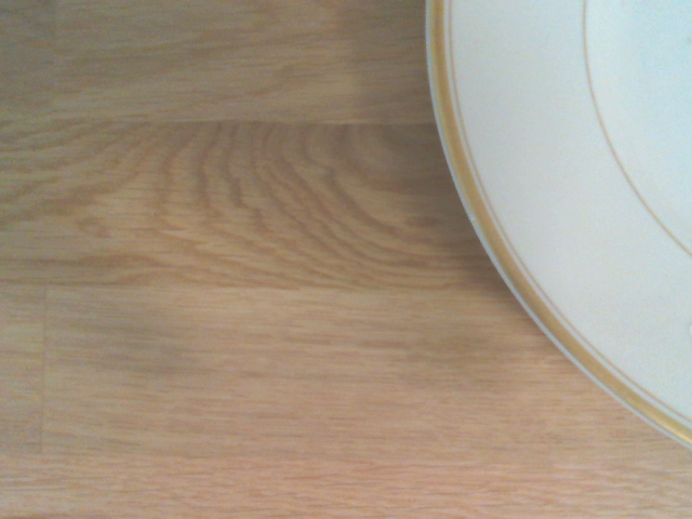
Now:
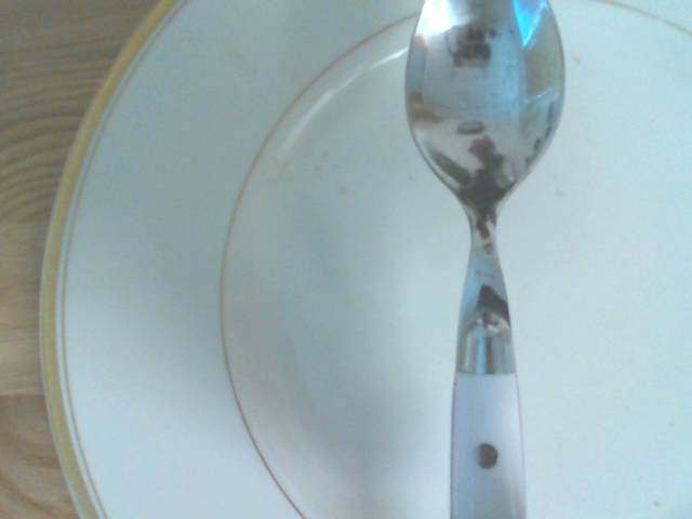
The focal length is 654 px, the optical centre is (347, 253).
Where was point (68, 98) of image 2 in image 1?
out of view
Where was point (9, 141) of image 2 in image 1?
out of view
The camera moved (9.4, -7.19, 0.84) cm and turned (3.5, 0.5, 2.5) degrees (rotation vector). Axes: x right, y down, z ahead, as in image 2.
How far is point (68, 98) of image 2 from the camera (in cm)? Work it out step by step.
Same point in image 1: out of view, so can't triangulate
Depth by eye ≈ 18.2 cm
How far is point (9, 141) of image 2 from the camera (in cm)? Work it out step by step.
Same point in image 1: out of view, so can't triangulate
Depth by eye ≈ 18.2 cm
